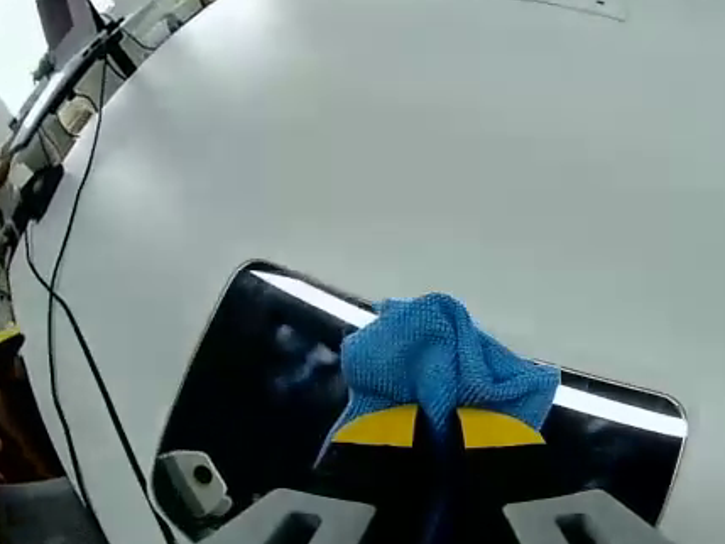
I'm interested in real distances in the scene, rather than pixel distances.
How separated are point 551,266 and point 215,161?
23.9cm

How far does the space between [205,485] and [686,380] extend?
22.9 cm

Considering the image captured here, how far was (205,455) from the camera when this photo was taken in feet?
0.493

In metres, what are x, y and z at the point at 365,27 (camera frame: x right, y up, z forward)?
(-0.005, 0.230, 0.279)

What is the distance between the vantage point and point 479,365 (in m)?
0.107

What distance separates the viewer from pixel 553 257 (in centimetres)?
14.3

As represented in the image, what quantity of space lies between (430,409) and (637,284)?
0.357 feet

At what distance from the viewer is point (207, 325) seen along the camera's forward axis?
7.14 inches

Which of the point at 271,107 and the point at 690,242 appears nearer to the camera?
the point at 690,242

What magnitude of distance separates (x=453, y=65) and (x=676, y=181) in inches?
6.75

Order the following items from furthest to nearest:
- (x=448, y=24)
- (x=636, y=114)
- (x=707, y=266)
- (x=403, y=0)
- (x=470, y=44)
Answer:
(x=403, y=0), (x=448, y=24), (x=470, y=44), (x=636, y=114), (x=707, y=266)

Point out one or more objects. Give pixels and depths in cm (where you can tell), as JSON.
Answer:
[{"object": "white table", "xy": [501, 125], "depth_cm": 18.2}, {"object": "blue cleaning cloth", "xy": [441, 359], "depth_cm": 11.2}, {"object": "mirror", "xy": [272, 370]}]

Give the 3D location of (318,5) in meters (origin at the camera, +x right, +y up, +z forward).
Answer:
(-0.068, 0.320, 0.344)

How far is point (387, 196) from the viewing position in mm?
183

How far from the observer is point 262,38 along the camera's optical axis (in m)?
0.339

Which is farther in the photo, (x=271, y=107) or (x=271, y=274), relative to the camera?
(x=271, y=107)

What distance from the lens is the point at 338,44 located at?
0.905 ft

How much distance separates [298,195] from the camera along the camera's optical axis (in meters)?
0.203
